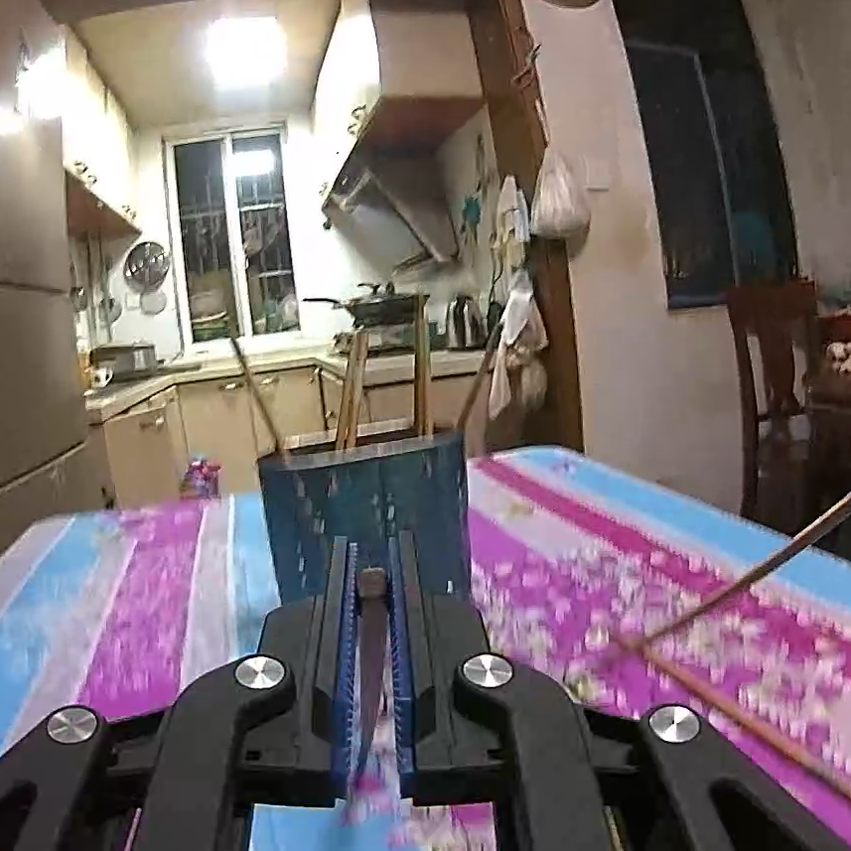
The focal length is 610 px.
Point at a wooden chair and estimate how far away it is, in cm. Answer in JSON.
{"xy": [768, 369], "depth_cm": 177.3}
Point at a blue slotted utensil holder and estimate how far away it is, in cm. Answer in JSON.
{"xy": [359, 520], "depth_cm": 39.9}
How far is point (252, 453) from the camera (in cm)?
329.6
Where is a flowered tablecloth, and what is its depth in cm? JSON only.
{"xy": [133, 609], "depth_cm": 48.9}
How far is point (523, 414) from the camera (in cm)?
190.6
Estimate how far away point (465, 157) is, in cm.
221.8
